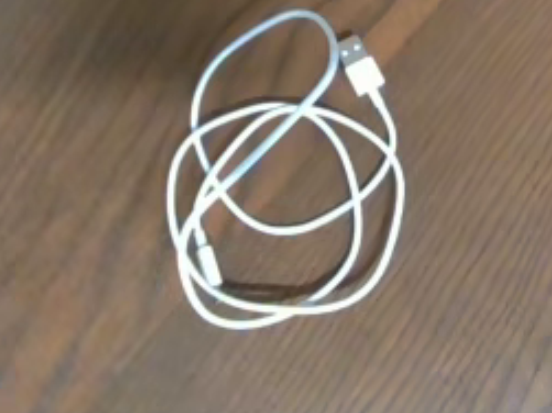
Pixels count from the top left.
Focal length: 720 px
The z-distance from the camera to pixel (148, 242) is 31.7 cm.
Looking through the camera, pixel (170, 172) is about 31.7 cm away.
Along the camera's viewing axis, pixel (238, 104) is 32.1 cm out.
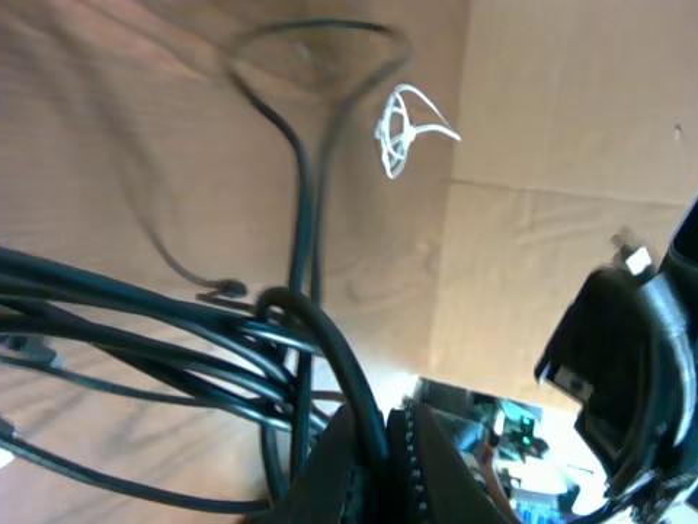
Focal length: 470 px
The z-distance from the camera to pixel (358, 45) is 49.0 cm.
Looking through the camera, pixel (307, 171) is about 44.3 cm away.
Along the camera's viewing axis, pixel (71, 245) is 25.5 cm out.
